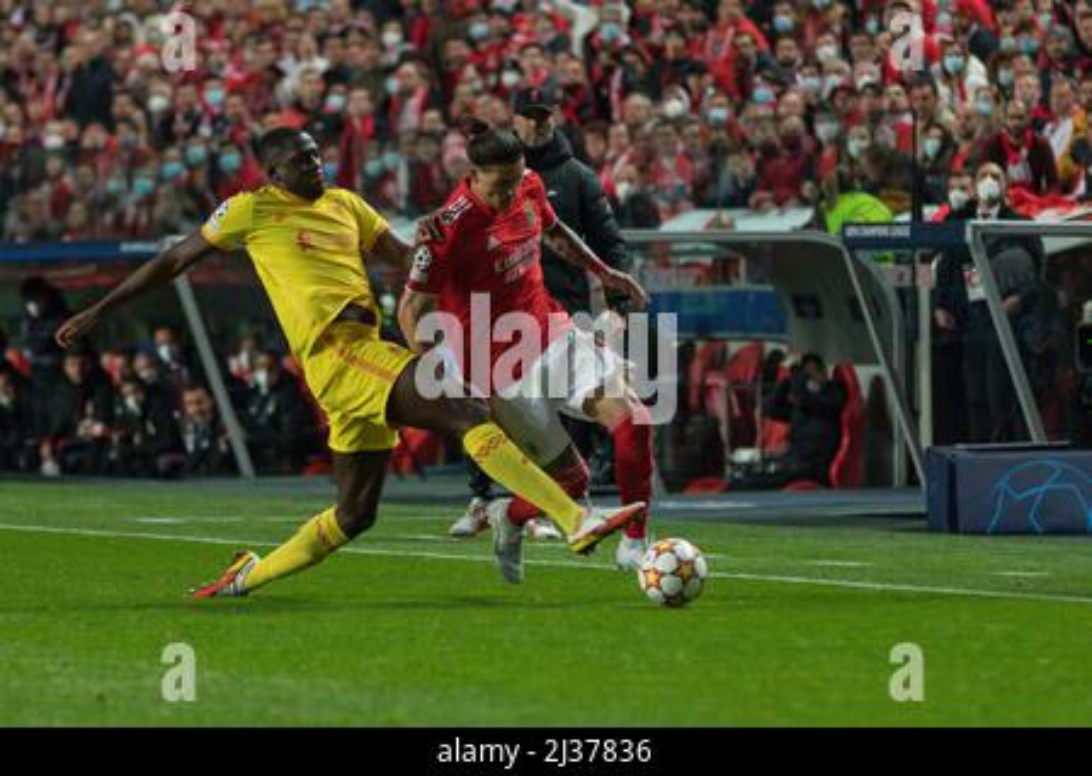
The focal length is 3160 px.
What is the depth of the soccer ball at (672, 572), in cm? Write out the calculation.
Edge pixels: (636, 571), (708, 571)
Physical size ≈ 30.4 cm
Apparent size = 708 − 636 = 72 px
Depth = focal length × physical size ÷ apparent size = 3160 × 30.4 ÷ 72 = 1334.2 cm
